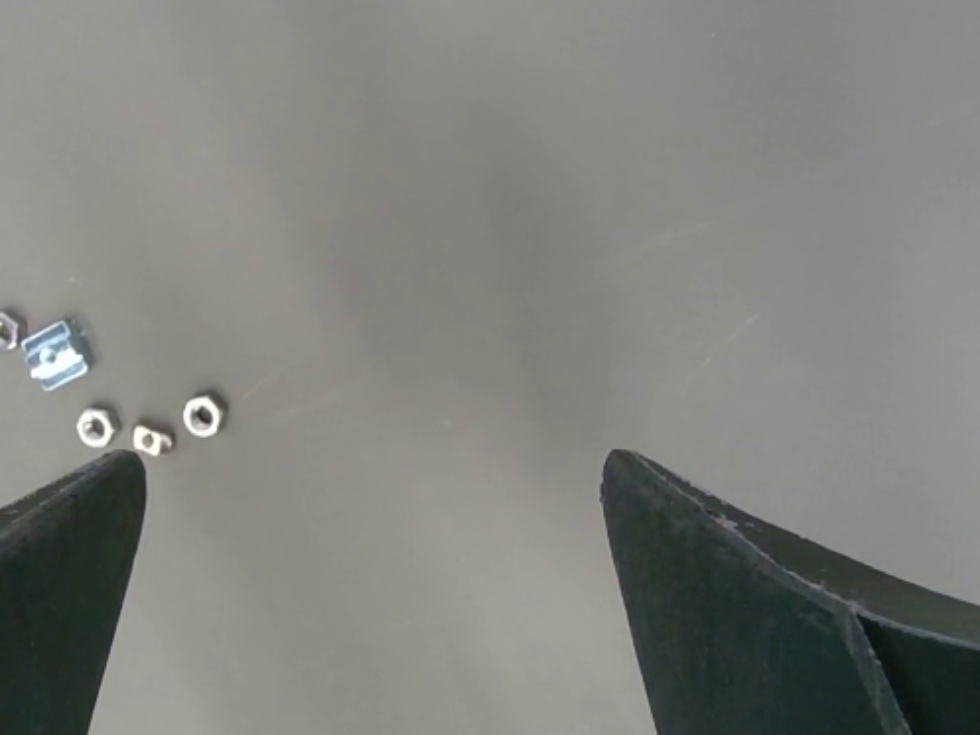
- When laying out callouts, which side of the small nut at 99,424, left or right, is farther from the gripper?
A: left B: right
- A
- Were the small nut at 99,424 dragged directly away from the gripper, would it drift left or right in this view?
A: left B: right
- A
